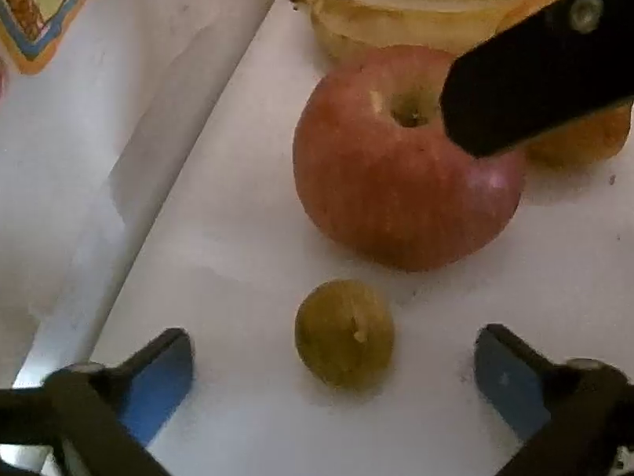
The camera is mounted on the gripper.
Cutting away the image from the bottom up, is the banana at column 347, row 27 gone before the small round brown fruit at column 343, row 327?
No

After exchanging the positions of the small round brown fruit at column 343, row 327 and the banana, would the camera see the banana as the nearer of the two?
Yes

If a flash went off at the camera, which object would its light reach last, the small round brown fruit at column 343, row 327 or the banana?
The banana

